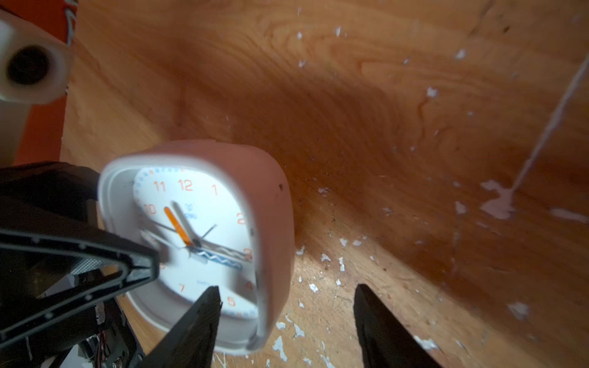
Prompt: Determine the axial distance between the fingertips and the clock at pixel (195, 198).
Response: That'd be 3.6 centimeters.

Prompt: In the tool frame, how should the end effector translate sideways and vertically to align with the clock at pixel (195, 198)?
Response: The gripper should go 5.3 centimeters to the left and 2.7 centimeters up.

